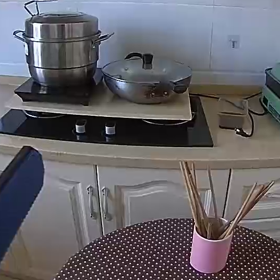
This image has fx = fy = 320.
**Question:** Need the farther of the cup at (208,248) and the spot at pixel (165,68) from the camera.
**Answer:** spot at pixel (165,68)

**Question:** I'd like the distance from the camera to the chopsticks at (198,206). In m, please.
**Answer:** 0.674

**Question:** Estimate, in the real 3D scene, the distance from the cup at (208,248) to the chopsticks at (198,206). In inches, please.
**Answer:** 3.8

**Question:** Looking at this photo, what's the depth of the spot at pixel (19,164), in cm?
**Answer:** 10.4

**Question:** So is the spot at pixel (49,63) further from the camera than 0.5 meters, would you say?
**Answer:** yes

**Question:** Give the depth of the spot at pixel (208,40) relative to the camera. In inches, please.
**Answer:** 52.3

